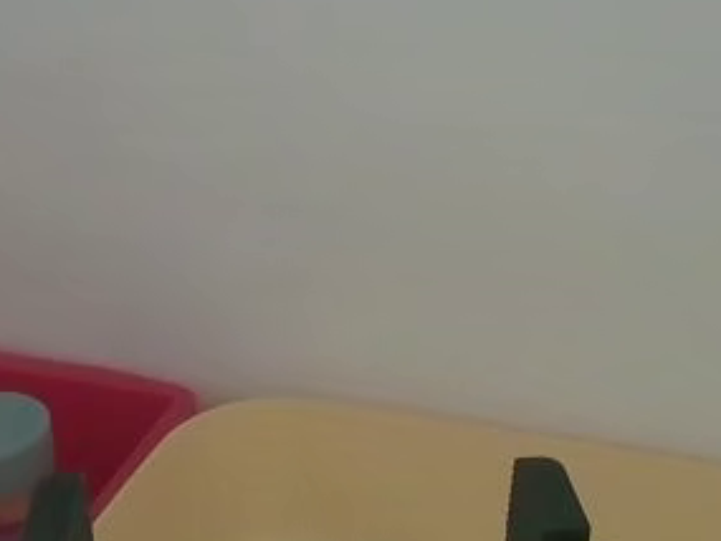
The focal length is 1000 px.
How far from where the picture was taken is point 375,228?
406 mm

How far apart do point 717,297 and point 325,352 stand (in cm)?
15.9

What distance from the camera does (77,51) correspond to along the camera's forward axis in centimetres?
41.1

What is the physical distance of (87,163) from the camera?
43.0cm

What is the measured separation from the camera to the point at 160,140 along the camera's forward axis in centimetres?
41.7

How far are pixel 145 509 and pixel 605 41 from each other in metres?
0.239

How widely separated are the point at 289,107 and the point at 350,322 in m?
0.095

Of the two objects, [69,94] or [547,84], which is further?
[69,94]

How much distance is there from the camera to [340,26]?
37.5cm

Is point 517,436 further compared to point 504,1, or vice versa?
point 517,436

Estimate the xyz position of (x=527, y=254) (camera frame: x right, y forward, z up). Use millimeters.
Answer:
(63, 391, 6)

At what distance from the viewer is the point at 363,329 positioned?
426 mm

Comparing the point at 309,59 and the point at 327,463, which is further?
the point at 327,463

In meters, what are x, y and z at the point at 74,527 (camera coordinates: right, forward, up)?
(-0.046, 0.155, -0.041)

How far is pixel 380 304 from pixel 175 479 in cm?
11.1

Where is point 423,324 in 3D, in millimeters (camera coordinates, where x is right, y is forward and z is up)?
(25, 417, -23)

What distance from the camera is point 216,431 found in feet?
1.359

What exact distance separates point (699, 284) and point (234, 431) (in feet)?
0.631

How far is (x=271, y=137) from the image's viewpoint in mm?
403

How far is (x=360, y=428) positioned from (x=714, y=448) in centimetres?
13.9

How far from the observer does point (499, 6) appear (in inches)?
13.99

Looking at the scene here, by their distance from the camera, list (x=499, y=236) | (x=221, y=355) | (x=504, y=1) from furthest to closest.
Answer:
(x=221, y=355) > (x=499, y=236) > (x=504, y=1)

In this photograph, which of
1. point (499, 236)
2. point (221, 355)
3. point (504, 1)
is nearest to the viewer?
point (504, 1)
